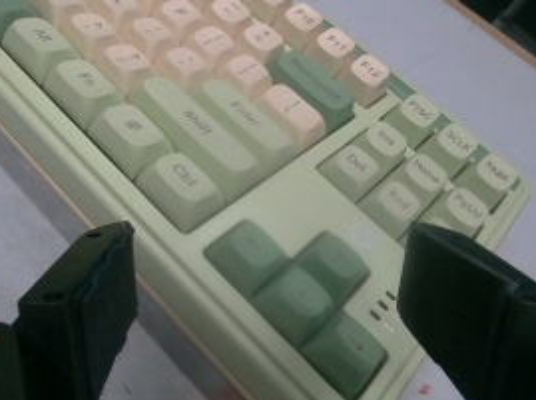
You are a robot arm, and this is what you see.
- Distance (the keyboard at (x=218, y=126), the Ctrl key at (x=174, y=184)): 3.0 cm
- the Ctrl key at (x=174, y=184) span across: 2.2 cm
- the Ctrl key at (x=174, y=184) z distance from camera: 12.6 cm
